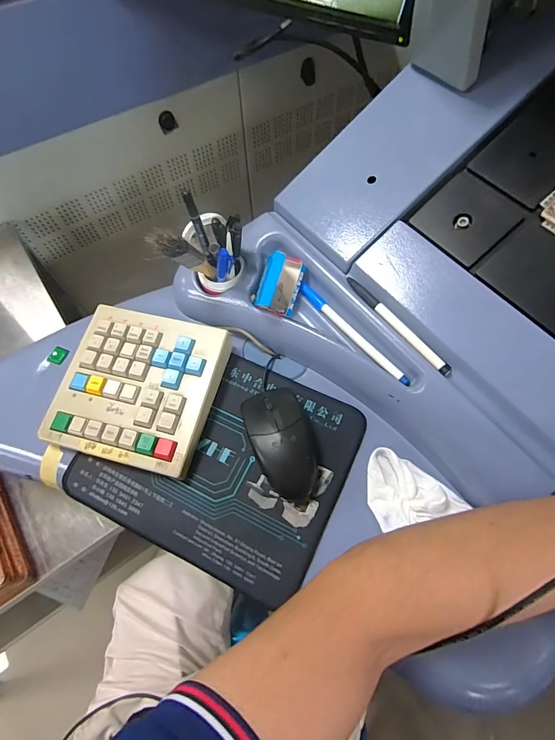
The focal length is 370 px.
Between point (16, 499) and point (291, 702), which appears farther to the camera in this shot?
point (16, 499)

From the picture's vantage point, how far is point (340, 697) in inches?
7.67

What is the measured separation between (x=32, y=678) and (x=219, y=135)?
137.9cm

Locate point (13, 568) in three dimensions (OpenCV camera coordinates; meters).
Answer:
(-0.290, 0.218, 0.408)

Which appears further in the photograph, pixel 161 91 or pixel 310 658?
pixel 161 91

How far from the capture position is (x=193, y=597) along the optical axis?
0.516 meters

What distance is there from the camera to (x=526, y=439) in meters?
0.306

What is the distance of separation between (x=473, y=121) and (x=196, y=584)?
64.6cm

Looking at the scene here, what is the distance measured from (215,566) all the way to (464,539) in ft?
0.718

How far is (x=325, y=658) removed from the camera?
200 millimetres

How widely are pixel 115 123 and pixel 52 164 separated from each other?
13.2cm

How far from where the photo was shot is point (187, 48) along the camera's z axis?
0.601 metres

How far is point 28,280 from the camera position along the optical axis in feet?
2.043

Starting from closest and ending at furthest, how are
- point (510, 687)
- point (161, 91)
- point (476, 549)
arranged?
1. point (476, 549)
2. point (510, 687)
3. point (161, 91)

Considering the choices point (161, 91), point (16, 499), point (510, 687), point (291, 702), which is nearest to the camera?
point (291, 702)

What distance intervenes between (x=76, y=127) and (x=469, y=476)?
771mm

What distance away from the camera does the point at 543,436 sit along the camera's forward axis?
11.86 inches

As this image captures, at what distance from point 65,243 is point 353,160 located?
65.9cm

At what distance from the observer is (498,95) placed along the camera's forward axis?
0.358m

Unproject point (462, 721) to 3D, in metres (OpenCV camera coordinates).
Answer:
(0.432, 0.822, 0.869)

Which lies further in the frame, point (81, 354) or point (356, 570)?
point (81, 354)

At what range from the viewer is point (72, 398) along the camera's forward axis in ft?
1.256

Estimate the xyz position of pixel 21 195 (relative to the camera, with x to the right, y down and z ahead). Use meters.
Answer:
(-0.456, -0.311, 0.662)
